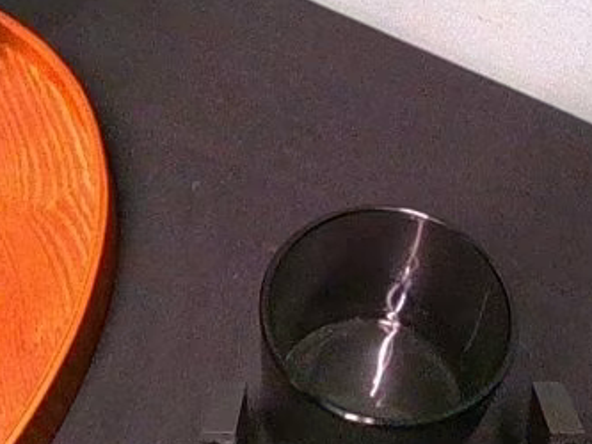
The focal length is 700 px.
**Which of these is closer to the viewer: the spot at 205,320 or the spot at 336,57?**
The spot at 205,320

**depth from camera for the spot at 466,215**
Approx. 27.1 cm

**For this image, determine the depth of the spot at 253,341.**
Approx. 23.5 cm

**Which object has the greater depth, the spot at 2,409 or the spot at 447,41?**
The spot at 447,41

